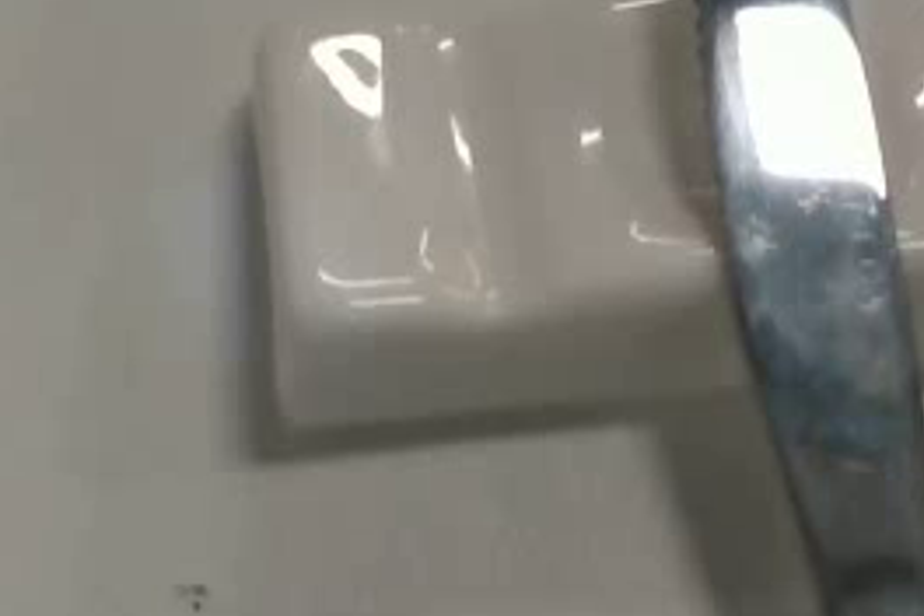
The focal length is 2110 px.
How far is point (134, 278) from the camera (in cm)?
21.8
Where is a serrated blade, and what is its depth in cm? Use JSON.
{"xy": [785, 82], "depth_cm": 20.1}
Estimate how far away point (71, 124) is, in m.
0.224
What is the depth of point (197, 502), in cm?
20.9
